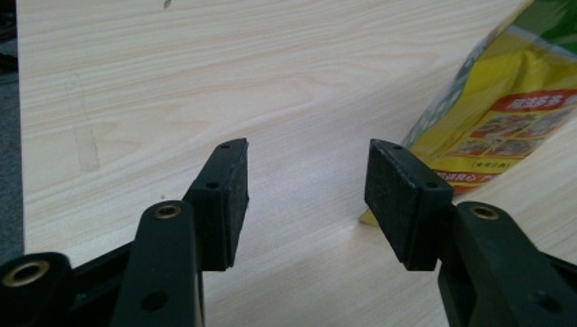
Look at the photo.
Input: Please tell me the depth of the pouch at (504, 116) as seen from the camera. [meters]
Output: Approximately 0.085 meters.
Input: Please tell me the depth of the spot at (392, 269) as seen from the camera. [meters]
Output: Approximately 0.143 meters.
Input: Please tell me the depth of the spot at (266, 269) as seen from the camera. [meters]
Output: Approximately 0.138 meters.
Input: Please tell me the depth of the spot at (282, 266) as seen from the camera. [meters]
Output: Approximately 0.139 meters.
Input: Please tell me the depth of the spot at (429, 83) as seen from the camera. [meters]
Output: Approximately 0.225 meters.
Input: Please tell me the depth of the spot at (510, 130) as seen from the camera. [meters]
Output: Approximately 0.092 meters.
